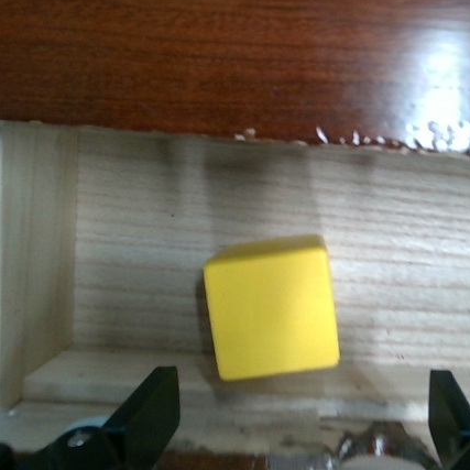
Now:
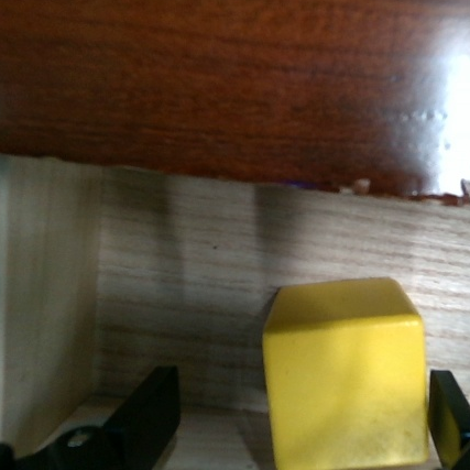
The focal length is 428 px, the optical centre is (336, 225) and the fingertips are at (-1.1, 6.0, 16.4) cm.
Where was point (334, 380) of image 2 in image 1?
[261, 302]
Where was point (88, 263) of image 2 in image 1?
[67, 230]
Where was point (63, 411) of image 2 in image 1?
[50, 350]
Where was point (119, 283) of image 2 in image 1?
[94, 248]
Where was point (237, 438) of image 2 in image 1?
[194, 368]
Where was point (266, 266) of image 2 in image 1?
[215, 229]
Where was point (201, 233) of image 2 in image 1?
[161, 204]
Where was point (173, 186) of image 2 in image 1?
[135, 166]
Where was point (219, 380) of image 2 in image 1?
[180, 327]
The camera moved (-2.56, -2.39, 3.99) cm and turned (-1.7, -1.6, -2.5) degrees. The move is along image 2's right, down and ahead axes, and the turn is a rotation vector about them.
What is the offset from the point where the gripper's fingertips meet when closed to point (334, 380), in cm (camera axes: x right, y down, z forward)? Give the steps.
Same point in image 1: (261, 302)
Lens distortion: small
Corrected for the turn = (261, 302) rotated by (1.7, 1.6, 2.5) degrees = (271, 286)
Parallax in y = 286 − 380 = -94 px
Pixels from centre = 286 − 225 = 61 px
Depth = (focal length × move down − pixels from centre × move ahead) ÷ parallax = (428 × (-2.39) − 61 × 3.99) ÷ (-94) = (-1022.92 − 243.39) ÷ (-94) = -1266.31 ÷ (-94) = 13.5 cm
Right of the camera = (x − centre x) × depth ÷ focal length = (334 − 336) × 13.5 ÷ 428 = -0.1 cm
Down from the camera = (y − centre y) × depth ÷ focal length = (380 − 225) × 13.5 ÷ 428 = 4.9 cm
From the fingertips = (right, down, depth) − fingertips = (-0.1, 4.9, 13.5) − (-1.1, 6.0, 16.4) = (1.0, -1.1, -2.9) cm
Between the fingers? maybe
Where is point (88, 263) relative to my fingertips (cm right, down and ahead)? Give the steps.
Same point in image 1: (67, 230)
Lens distortion: small
Corrected for the turn = (67, 230) rotated by (1.7, 1.6, 2.5) degrees = (84, 206)
Parallax in y = 206 − 263 = -57 px
Pixels from centre = 206 − 225 = -19 px
Depth = (focal length × move down − pixels from centre × move ahead) ÷ parallax = (428 × (-2.39) − (-19) × 3.99) ÷ (-57) = (-1022.92 − (-75.81)) ÷ (-57) = -947.11 ÷ (-57) = 16.6 cm
Right of the camera = (x − centre x) × depth ÷ focal length = (88 − 336) × 16.6 ÷ 428 = -9.6 cm
Down from the camera = (y − centre y) × depth ÷ focal length = (263 − 225) × 16.6 ÷ 428 = 1.5 cm
From the fingertips = (right, down, depth) − fingertips = (-9.6, 1.5, 16.6) − (-1.1, 6.0, 16.4) = (-8.5, -4.5, 0.2) cm
Between the fingers? no
